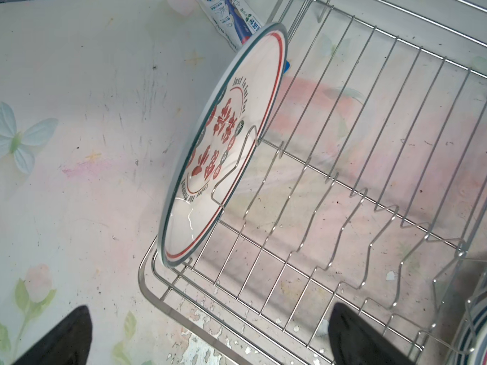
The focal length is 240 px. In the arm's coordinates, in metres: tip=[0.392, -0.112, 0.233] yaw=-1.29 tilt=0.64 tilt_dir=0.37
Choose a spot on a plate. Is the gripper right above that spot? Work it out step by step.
Plate: at (216, 153)
Going straight down, the gripper lands at: (216, 248)
Error right in the picture ≈ 0.003 m
Error up in the picture ≈ 0.081 m
Picture right, in the arm's axes = (cos(yaw), sin(yaw)) = (cos(-1.29), sin(-1.29)) = (0.277, -0.961)
Picture up, in the arm's axes = (-sin(yaw), cos(yaw)) = (0.961, 0.277)
Move = error right · picture right + error up · picture up = 0.003 · (0.277, -0.961) + 0.081 · (0.961, 0.277) = (0.079, 0.020) m
Goal = tip + move = (0.392, -0.112) + (0.079, 0.020) = (0.471, -0.092) m
Length of the move = √(0.079² + 0.020²) = 0.081 m
Lined up (within 0.02 m)? 0.081 ≥ 0.02, so no
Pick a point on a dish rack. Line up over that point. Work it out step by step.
Dish rack: at (377, 215)
Going straight down, the gripper lands at: (216, 248)
Error right in the picture ≈ 0.201 m
Error up in the picture ≈ 0.038 m
Picture right, in the arm's axes = (cos(yaw), sin(yaw)) = (cos(-1.29), sin(-1.29)) = (0.277, -0.961)
Picture up, in the arm's axes = (-sin(yaw), cos(yaw)) = (0.961, 0.277)
Move = error right · picture right + error up · picture up = 0.201 · (0.277, -0.961) + 0.038 · (0.961, 0.277) = (0.092, -0.183) m
Goal = tip + move = (0.392, -0.112) + (0.092, -0.183) = (0.484, -0.295) m
Length of the move = √(0.092² + (-0.183)²) = 0.205 m
Lined up already (within 0.02 m)? 0.205 ≥ 0.02, so no
